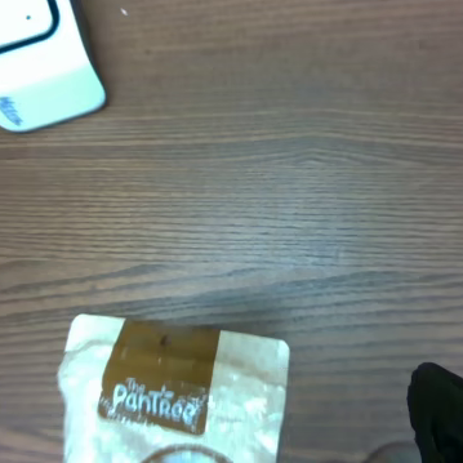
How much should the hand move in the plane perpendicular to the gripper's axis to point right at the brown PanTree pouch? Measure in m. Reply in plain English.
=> Move 0.022 m left and 0.124 m down to align with the brown PanTree pouch.
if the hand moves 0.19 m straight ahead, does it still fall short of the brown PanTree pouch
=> no
